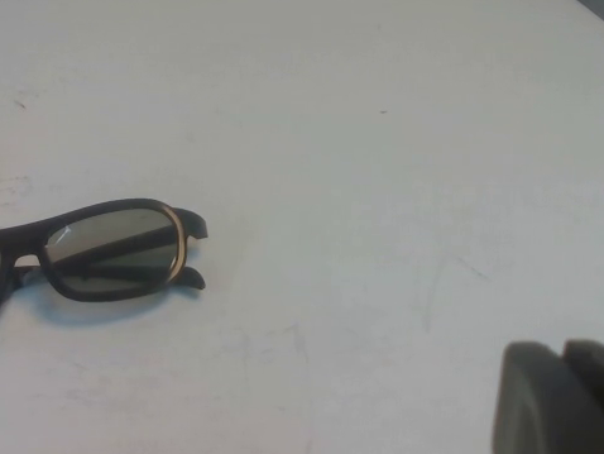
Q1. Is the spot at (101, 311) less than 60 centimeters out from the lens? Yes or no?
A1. Yes.

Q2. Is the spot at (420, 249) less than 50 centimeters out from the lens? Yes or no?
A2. Yes.

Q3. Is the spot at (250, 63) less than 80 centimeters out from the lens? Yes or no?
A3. Yes.

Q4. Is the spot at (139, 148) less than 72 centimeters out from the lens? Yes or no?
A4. Yes.

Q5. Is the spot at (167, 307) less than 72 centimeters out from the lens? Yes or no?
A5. Yes.

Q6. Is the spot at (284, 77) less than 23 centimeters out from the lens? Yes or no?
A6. No.

